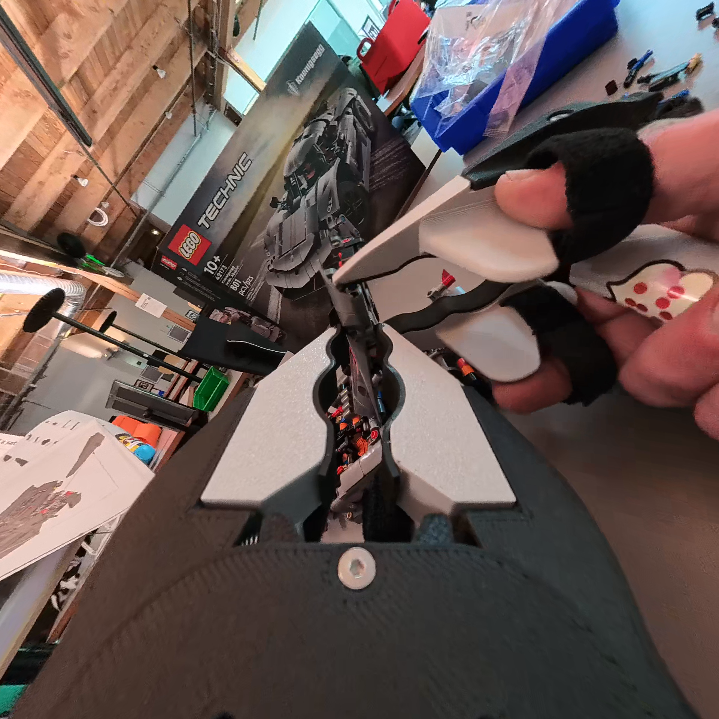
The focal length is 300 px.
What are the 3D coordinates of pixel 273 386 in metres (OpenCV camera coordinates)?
(-0.027, 0.009, 0.095)

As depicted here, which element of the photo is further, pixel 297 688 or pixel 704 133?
pixel 704 133

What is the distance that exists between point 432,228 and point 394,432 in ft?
0.260

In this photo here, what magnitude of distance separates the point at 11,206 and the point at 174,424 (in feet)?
16.589

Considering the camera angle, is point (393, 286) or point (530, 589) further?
point (393, 286)

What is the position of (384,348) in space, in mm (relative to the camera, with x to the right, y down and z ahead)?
(10, -4, 119)

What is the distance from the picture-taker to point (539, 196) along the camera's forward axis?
0.097 metres

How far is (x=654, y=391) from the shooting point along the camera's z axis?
105mm

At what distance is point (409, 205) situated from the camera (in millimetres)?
524

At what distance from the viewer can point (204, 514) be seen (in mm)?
61

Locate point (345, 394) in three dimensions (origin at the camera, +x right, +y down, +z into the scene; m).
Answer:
(-0.012, 0.029, 0.249)

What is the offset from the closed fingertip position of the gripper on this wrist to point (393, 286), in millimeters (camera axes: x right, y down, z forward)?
(46, -84, 261)

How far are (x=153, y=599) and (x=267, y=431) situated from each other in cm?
3.8

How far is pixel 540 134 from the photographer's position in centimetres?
10.8

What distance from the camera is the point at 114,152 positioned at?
16.368ft

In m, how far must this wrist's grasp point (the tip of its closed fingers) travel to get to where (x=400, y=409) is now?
0.073

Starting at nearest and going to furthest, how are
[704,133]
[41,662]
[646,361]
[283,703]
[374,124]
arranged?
[283,703]
[704,133]
[646,361]
[374,124]
[41,662]

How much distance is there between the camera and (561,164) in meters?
0.094

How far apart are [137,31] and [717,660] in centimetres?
693.6

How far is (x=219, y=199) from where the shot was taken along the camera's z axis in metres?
0.417

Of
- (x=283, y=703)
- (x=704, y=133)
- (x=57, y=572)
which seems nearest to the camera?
(x=283, y=703)

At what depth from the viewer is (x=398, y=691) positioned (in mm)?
38

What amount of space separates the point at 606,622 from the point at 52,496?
58.7cm

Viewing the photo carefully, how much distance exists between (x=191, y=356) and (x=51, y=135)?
17.112ft

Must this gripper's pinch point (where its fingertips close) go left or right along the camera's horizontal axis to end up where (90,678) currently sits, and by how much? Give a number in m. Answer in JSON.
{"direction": "left", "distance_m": 0.035}

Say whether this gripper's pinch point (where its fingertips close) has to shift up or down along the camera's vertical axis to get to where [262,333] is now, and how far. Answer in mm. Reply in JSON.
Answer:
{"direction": "up", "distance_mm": 30}

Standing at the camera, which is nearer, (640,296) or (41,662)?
(640,296)
